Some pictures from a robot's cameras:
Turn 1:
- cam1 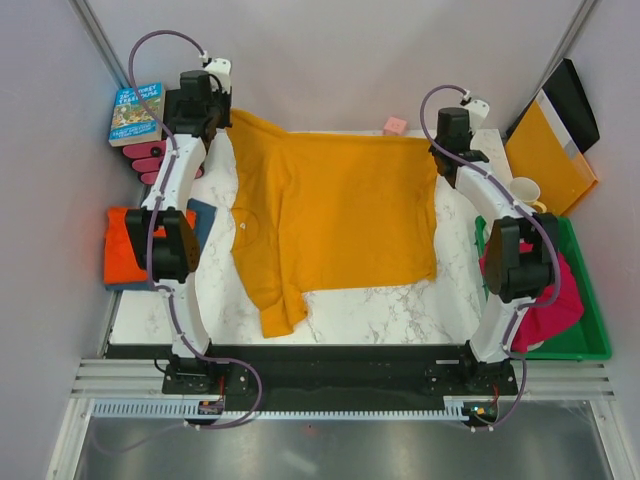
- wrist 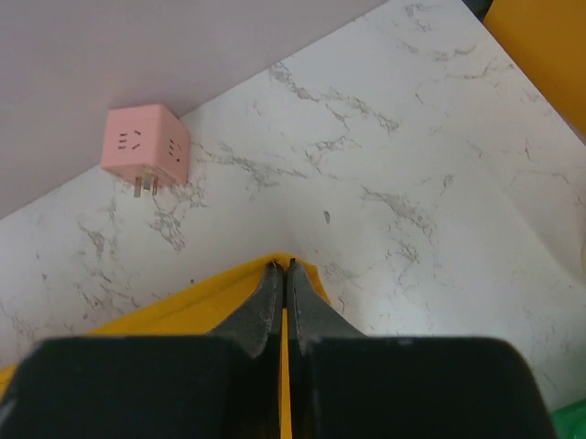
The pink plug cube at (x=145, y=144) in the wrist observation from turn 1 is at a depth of 32 cm.
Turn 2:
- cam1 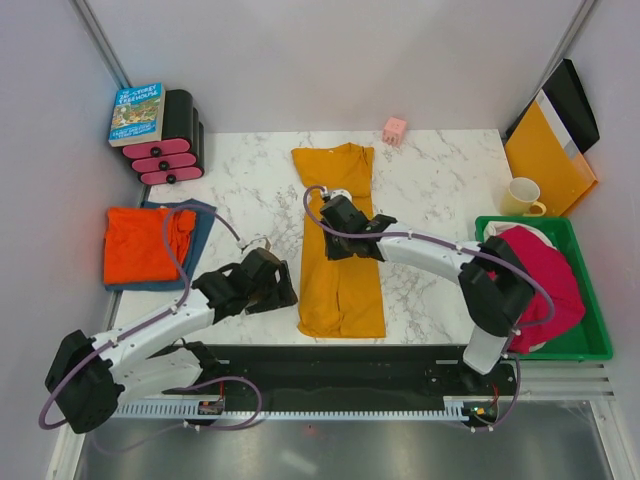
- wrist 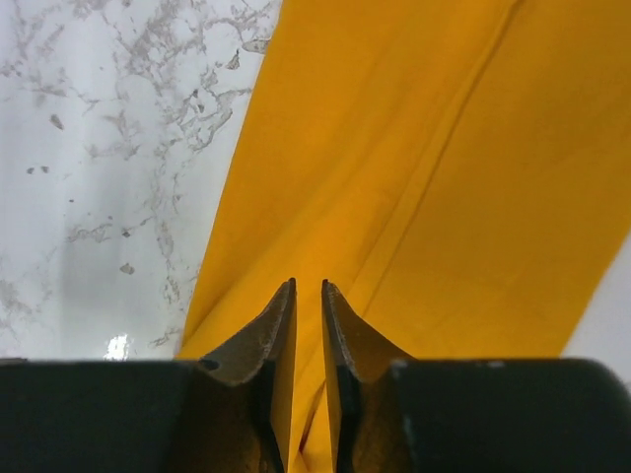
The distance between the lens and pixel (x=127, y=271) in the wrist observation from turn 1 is 36 cm.
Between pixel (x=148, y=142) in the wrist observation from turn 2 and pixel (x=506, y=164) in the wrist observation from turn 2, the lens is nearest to pixel (x=506, y=164) in the wrist observation from turn 2.
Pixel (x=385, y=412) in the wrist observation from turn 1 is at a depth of 3 cm.
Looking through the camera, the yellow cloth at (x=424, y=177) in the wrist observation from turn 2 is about 20 cm away.
